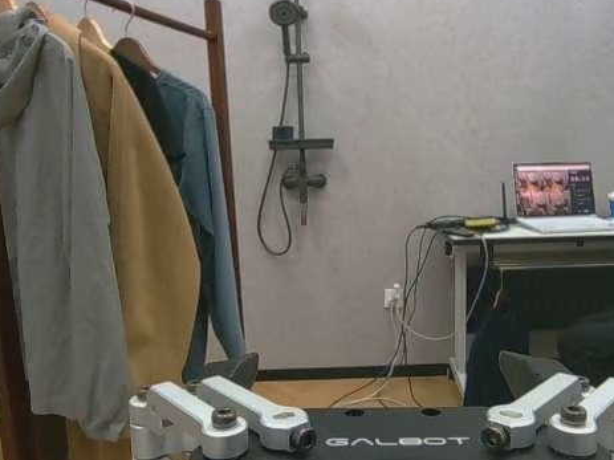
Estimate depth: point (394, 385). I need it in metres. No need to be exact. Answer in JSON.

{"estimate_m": 2.3}

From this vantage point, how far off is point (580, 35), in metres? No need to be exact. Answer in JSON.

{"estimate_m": 2.2}

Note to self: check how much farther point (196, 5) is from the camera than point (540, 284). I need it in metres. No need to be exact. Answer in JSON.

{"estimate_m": 0.4}

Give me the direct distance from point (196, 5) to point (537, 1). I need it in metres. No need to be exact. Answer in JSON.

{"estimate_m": 1.5}

